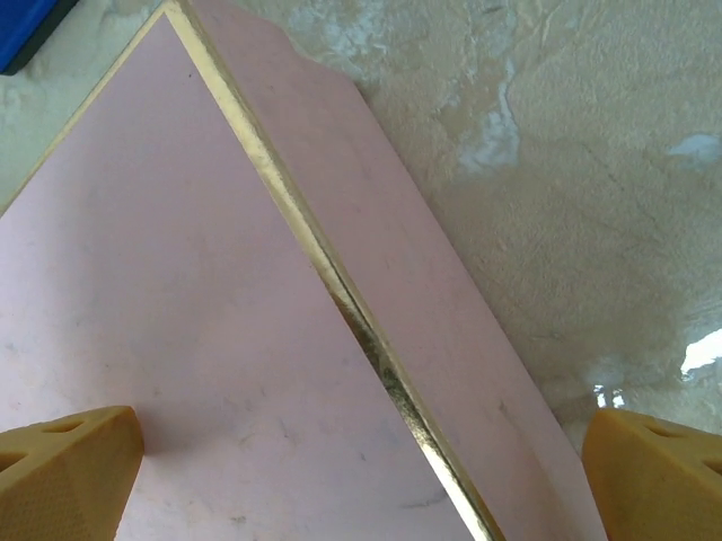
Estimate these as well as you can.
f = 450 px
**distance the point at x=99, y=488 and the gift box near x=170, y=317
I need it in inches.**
1.3

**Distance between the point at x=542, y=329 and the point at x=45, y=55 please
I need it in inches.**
8.3

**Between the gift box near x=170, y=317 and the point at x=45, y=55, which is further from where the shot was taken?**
point at x=45, y=55

